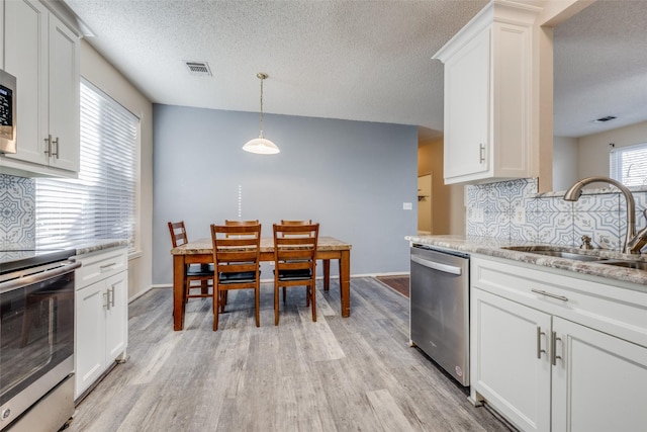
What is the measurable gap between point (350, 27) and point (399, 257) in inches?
134

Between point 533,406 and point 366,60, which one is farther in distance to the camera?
point 366,60

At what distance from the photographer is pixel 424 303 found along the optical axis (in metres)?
1.91

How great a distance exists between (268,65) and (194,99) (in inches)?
56.4

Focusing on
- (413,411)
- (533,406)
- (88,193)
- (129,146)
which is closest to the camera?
(533,406)

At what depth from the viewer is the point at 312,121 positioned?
4.20m

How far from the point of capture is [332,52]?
8.16 feet

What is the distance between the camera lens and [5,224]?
163 cm

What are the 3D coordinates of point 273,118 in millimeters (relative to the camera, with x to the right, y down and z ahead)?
(-759, -1472, 4066)

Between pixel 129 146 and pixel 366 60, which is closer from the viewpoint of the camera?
pixel 366 60

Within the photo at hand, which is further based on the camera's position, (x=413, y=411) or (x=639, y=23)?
(x=639, y=23)

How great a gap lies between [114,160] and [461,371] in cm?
372

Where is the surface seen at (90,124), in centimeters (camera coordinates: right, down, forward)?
(-221, -86, 254)

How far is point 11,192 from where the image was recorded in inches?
66.2

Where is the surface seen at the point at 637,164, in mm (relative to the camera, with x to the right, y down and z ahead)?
(5672, -932, 4844)

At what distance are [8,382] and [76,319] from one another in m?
0.39

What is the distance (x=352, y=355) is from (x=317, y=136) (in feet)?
10.5

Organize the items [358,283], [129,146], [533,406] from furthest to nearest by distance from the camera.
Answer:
[358,283], [129,146], [533,406]

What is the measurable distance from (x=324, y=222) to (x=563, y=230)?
3.02 metres

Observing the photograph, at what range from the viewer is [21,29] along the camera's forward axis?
4.63 ft

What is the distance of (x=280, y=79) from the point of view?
118 inches

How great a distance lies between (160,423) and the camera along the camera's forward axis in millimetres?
1362

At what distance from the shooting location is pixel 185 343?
2188 millimetres
